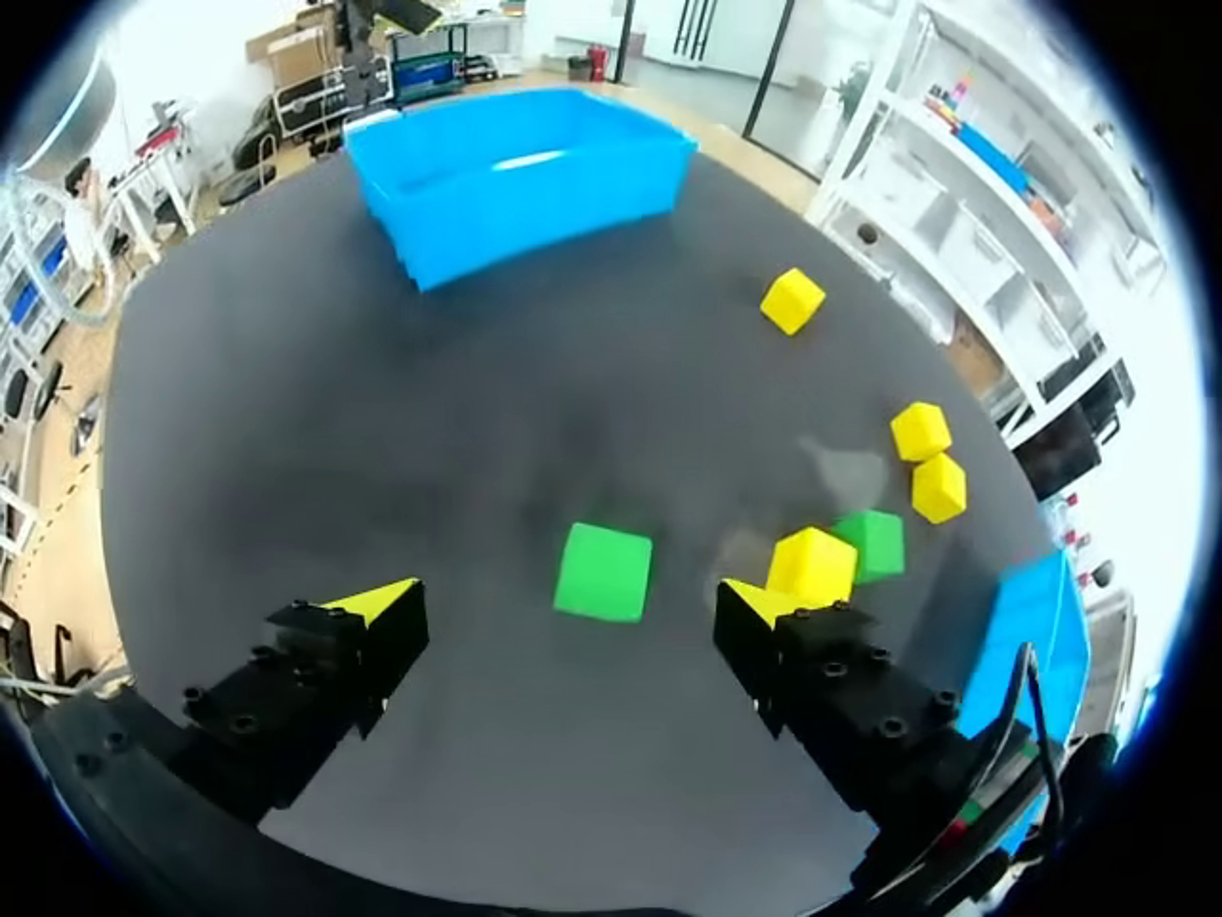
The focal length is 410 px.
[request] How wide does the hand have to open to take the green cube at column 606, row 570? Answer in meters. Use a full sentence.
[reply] From the image, the width of the green cube at column 606, row 570 is estimated at 0.030 meters.
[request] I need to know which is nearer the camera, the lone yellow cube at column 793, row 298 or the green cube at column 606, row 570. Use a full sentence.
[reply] Looking at the lone yellow cube at column 793, row 298 and the green cube at column 606, row 570, what sits nearer the lens is the green cube.
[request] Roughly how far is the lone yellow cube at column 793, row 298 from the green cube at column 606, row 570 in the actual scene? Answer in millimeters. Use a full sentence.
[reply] The real-world distance between the lone yellow cube at column 793, row 298 and the green cube at column 606, row 570 is approximately 202 millimeters.
